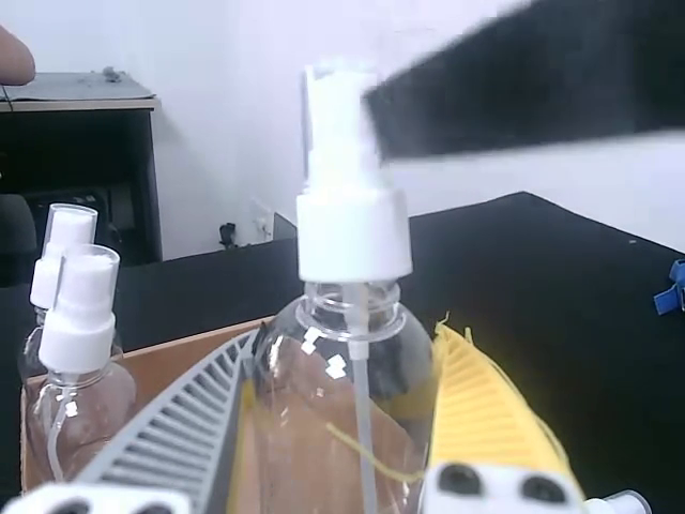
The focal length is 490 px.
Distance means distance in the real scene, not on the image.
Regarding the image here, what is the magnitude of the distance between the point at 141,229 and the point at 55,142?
397 mm

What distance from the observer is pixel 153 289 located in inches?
17.57

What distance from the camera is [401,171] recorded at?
100.3 centimetres

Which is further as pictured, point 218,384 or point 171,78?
point 171,78

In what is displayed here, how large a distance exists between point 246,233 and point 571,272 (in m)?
1.404

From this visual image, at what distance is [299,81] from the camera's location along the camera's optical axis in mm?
1258

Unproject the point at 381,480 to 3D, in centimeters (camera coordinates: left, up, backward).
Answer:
(-1.1, -5.0, -10.7)

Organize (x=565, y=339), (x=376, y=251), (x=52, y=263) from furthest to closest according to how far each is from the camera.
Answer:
(x=565, y=339) → (x=52, y=263) → (x=376, y=251)

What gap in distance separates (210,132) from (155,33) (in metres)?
0.364

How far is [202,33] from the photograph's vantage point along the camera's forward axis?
158.4 cm

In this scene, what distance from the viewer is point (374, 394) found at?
0.343ft

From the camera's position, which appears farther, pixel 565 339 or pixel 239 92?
pixel 239 92

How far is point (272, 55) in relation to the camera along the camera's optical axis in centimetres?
134.0

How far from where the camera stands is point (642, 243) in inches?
24.23

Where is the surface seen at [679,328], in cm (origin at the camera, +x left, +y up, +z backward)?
(-31.7, -7.0, -44.2)

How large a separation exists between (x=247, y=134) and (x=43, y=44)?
30.09 inches

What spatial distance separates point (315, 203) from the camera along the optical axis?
0.103 m

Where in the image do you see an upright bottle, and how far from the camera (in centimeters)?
[322, 429], 10.5 centimeters
